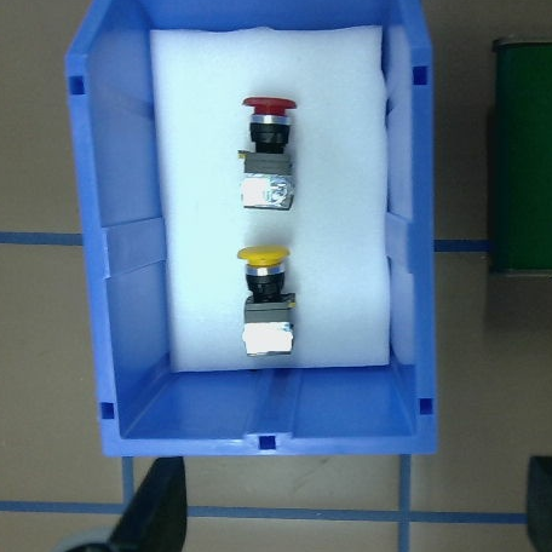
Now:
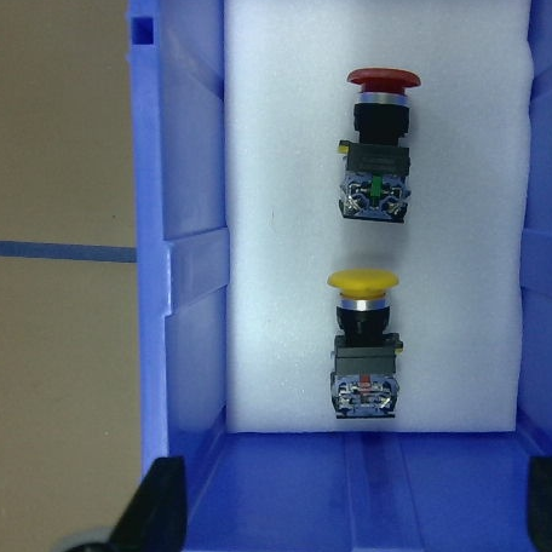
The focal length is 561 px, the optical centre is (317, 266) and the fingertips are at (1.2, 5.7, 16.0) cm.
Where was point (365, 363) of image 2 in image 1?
[266, 314]
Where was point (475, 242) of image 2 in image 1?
[349, 223]
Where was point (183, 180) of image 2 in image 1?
[116, 185]
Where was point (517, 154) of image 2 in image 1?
[377, 156]
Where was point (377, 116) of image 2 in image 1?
[265, 132]
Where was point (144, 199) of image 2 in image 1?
[87, 199]
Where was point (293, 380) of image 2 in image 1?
[219, 331]
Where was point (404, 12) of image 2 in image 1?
[287, 51]
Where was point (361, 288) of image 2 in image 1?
[260, 259]
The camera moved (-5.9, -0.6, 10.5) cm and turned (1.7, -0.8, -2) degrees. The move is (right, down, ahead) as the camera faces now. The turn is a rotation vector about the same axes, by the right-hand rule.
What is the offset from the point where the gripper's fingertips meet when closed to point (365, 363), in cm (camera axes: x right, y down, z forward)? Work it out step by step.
In image 1: (266, 314)
Lens distortion: small
Corrected for the turn = (266, 314) rotated by (-1.7, 0.8, 2) degrees = (272, 329)
Disparity in x = 272 - 365 = -93 px
Pixels from centre = 272 - 317 = -45 px
Depth = (focal length * move right - pixels from centre * move ahead) / disparity = (561 * (-5.9) - (-45) * 10.5) / (-93) = (-3309.9 - (-472.5)) / (-93) = -2837.4 / (-93) = 30.5 cm
Right of the camera = (x - centre x) * depth / focal length = (365 - 317) * 30.5 / 561 = 2.6 cm
Down from the camera = (y - centre y) * depth / focal length = (363 - 266) * 30.5 / 561 = 5.3 cm
Offset = (right, down, depth) - fingertips = (2.6, 5.3, 30.5) - (1.2, 5.7, 16.0) = (1.4, -0.4, 14.5) cm
Between the fingers? no
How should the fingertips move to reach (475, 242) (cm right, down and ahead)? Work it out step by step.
In image 1: (349, 223)
Lens distortion: small
Corrected for the turn = (349, 223) rotated by (-1.7, 0.8, 2) degrees = (358, 241)
Disparity in x = 358 - 475 = -117 px
Pixels from centre = 358 - 317 = 41 px
Depth = (focal length * move right - pixels from centre * move ahead) / disparity = (561 * (-5.9) - 41 * 10.5) / (-117) = (-3309.9 - 430.5) / (-117) = -3740.4 / (-117) = 32.0 cm
Right of the camera = (x - centre x) * depth / focal length = (475 - 317) * 32.0 / 561 = 9.0 cm
Down from the camera = (y - centre y) * depth / focal length = (242 - 266) * 32.0 / 561 = -1.4 cm
Offset = (right, down, depth) - fingertips = (9.0, -1.4, 32.0) - (1.2, 5.7, 16.0) = (7.8, -7.1, 16.0) cm
Between the fingers? no
